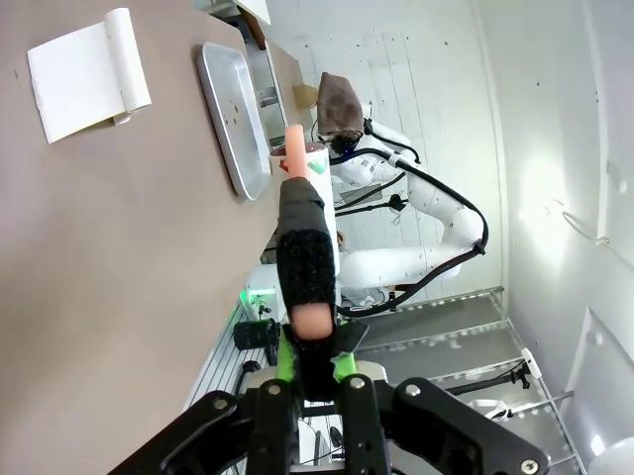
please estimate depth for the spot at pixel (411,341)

4.07 m, roughly.

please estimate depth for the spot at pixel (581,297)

2.52 m, roughly.

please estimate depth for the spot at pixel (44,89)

0.24 m, roughly.

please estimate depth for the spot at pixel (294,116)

2.32 m, roughly.

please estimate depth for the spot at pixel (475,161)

3.60 m, roughly.

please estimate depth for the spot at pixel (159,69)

0.48 m, roughly.

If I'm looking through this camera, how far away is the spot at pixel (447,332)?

Estimated at 4.04 m.

